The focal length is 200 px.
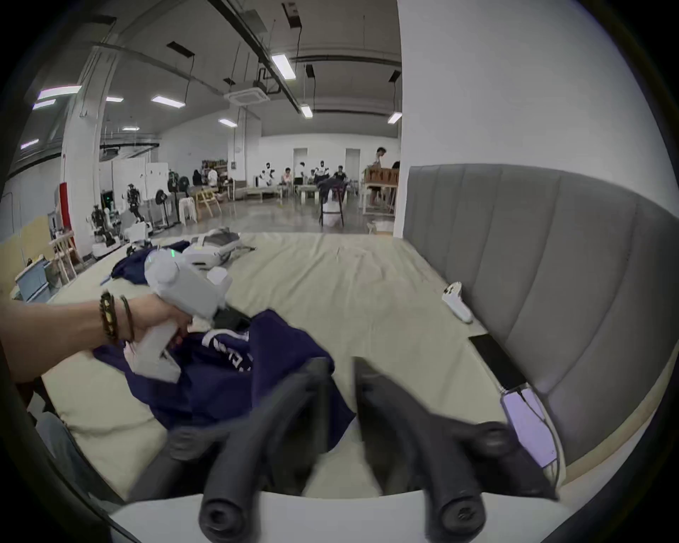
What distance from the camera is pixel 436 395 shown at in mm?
256

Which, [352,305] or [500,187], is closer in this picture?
[500,187]

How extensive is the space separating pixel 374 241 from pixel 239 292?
654 mm

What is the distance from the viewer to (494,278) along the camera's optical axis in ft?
1.098

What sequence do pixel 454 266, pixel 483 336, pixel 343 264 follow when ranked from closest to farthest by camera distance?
pixel 483 336, pixel 454 266, pixel 343 264

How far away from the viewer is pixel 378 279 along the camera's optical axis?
23.58 inches

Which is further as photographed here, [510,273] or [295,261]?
[295,261]

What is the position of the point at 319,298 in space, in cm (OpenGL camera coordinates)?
(-4.9, -6.5, -49.4)

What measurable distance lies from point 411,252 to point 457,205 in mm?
383

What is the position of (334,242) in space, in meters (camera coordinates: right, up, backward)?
(-0.023, 0.136, -0.907)

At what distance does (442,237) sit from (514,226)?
258mm

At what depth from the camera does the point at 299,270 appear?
627 millimetres

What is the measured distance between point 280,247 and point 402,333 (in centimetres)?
61.1

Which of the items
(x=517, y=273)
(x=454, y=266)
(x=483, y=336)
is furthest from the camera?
(x=454, y=266)

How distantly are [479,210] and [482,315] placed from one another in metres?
0.236

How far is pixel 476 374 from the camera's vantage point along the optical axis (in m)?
0.278

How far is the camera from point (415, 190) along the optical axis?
27.02 inches

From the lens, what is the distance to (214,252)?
61.6 cm

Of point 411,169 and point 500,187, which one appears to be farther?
point 411,169

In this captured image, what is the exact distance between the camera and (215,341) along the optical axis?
253 mm

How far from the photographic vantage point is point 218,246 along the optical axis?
2.146 ft

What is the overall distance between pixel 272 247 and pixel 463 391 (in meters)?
0.797

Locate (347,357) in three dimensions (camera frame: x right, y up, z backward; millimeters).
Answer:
(14, -150, -334)
